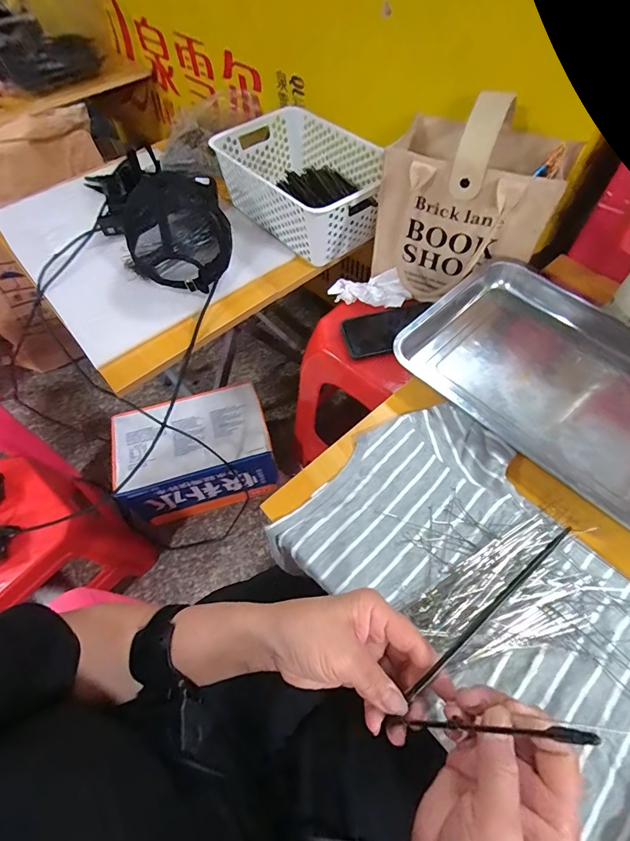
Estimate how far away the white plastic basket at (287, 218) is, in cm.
70.4
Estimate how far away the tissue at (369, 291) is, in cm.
66.1
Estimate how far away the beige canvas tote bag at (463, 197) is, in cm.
56.2
